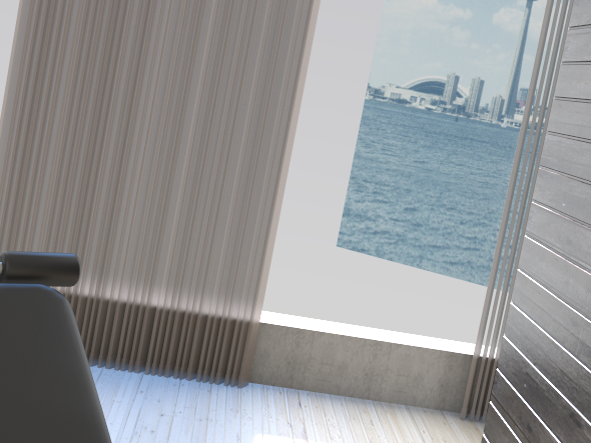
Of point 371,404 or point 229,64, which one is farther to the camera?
point 371,404

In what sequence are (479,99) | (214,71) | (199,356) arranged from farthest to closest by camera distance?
1. (479,99)
2. (199,356)
3. (214,71)

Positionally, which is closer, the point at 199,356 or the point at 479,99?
the point at 199,356

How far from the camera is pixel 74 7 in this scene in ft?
11.2

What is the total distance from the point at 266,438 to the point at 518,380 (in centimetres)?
92

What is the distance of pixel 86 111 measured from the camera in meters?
3.48

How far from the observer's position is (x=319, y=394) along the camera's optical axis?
379 cm

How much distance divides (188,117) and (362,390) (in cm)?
136

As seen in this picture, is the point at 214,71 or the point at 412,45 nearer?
the point at 214,71

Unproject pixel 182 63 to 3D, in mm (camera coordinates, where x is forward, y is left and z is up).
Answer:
(3495, 443, 624)

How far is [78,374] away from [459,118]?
105 feet

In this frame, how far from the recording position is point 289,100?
354 centimetres

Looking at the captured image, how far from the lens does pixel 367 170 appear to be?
34673 millimetres

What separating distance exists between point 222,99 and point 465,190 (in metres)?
30.2

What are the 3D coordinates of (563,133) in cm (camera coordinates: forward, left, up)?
(297, -91, 30)

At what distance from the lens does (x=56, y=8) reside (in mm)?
3417

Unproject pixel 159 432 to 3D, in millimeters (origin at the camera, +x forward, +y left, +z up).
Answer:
(3145, 463, -721)

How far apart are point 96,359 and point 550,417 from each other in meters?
1.84

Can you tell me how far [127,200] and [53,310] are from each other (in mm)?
1477

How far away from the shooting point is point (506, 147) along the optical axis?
32187mm

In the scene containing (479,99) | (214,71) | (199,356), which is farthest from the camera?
(479,99)

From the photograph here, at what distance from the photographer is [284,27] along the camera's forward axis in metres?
3.47

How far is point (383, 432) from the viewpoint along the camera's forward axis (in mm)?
3497
